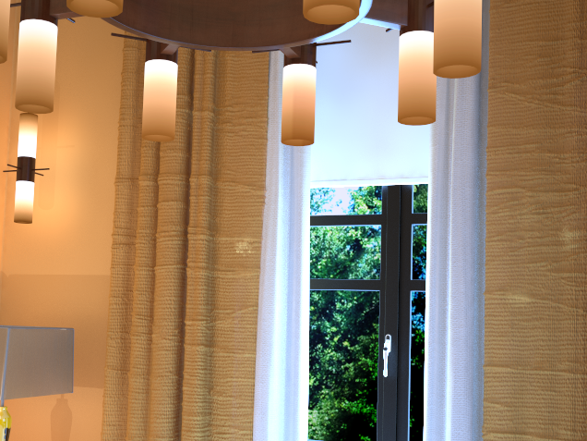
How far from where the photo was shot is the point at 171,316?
355 cm

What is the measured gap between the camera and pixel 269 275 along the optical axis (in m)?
3.48

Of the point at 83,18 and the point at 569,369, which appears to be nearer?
the point at 569,369

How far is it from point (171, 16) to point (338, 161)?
1947mm

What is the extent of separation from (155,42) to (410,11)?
0.66 metres

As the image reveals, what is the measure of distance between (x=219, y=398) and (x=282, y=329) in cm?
41

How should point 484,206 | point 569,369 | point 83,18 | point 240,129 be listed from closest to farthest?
point 569,369 < point 484,206 < point 240,129 < point 83,18

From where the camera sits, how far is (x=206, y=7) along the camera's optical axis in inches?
79.7

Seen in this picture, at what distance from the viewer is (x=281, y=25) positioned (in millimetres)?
2005

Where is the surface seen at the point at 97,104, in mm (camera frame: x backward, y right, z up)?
(-4085, -984, 584)

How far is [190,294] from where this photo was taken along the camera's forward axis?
355 centimetres

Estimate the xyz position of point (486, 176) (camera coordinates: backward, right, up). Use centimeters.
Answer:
(-325, 75, 17)

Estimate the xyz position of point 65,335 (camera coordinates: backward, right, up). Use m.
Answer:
(-3.64, -1.03, -0.52)

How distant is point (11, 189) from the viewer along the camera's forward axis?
420cm

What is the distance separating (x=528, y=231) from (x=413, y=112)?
1453 millimetres

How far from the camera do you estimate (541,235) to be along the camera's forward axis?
3.15 m

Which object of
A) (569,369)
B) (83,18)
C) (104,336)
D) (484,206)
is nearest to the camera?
(569,369)

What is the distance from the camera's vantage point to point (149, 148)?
3.70 m

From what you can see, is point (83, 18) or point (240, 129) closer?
point (240, 129)

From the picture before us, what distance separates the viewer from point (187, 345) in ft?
11.5

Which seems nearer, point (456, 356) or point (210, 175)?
point (456, 356)

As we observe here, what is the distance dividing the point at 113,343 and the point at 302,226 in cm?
101

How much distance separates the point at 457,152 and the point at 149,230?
1376mm
